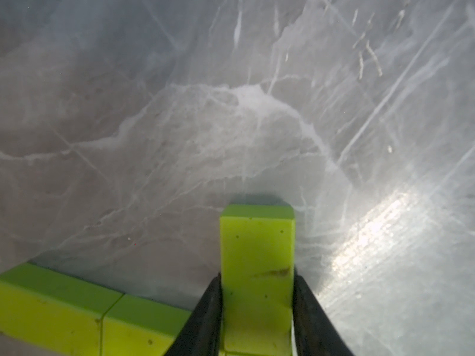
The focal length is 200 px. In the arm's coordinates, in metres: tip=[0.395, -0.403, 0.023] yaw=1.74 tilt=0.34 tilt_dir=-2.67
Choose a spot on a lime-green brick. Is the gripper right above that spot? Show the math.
Lime-green brick: pixel (257, 240)
Where the gripper would land: (258, 287)
Error right in the picture ~ 0.001 m
Error up in the picture ~ 0.028 m
Picture right, in the arm's axes = (cos(yaw), sin(yaw)) = (cos(1.74), sin(1.74)) = (-0.168, 0.986)
Picture up, in the arm's axes = (-sin(yaw), cos(yaw)) = (-0.986, -0.168)
Move = error right * picture right + error up * picture up = 0.001 * (-0.168, 0.986) + 0.028 * (-0.986, -0.168) = (-0.028, -0.004) m
Target = tip + move = (0.395, -0.403) + (-0.028, -0.004) = (0.367, -0.407) m
Length of the move = sqrt((-0.028)**2 + (-0.004)**2) = 0.028 m
Lined up (within 0.02 m)? 0.028 >= 0.02, so no
